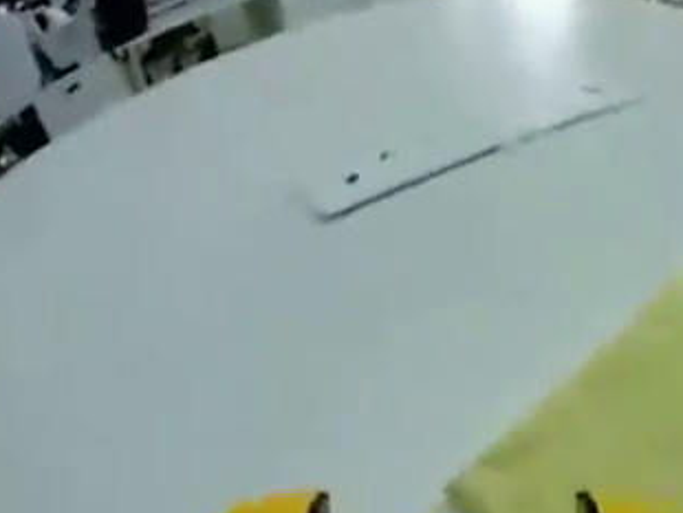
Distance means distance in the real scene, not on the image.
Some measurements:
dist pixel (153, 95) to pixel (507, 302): 67.6 cm
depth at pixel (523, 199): 25.6 cm
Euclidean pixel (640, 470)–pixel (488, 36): 52.7 cm
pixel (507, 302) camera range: 20.1 cm
